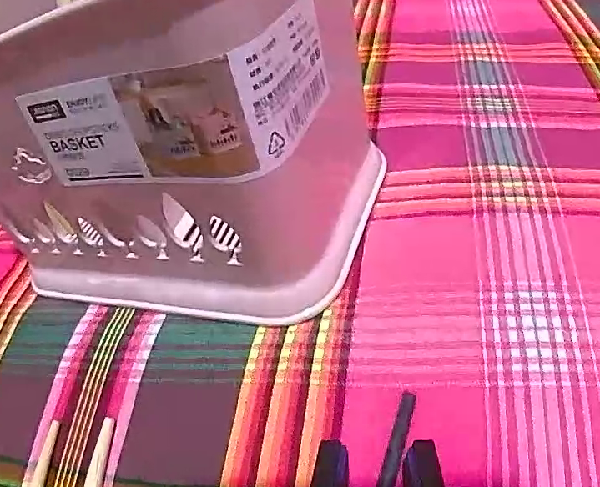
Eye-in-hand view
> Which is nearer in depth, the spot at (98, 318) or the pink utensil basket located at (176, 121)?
The pink utensil basket located at (176, 121).
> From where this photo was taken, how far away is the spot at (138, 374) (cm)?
Around 16.0 centimetres.
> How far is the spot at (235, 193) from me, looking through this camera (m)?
Around 0.132 metres.
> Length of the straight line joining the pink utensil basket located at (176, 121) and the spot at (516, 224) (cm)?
Around 11.7 centimetres.
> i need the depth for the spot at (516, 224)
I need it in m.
Around 0.168 metres.
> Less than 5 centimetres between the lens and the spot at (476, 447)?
No.
